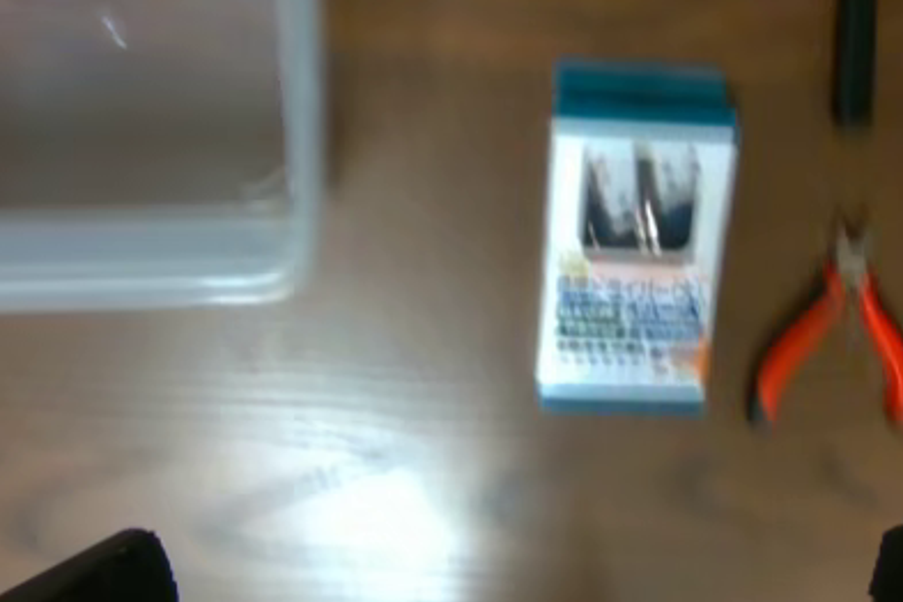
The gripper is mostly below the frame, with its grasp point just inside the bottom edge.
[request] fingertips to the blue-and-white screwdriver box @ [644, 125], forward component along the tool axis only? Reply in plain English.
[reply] The approach-axis offset between the TCP and the blue-and-white screwdriver box is 240 mm.
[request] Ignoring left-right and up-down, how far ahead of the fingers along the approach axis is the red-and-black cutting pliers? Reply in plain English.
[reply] Ignoring sideways offset, the red-and-black cutting pliers is ahead of the fingertips along the approach axis by 246 mm.
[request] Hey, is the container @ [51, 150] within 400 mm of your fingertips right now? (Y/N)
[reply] Y
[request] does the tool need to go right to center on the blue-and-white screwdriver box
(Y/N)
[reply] Y
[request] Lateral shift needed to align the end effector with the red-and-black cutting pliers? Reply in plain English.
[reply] The off-center distance of the red-and-black cutting pliers from the gripper centerline is 154 mm right.
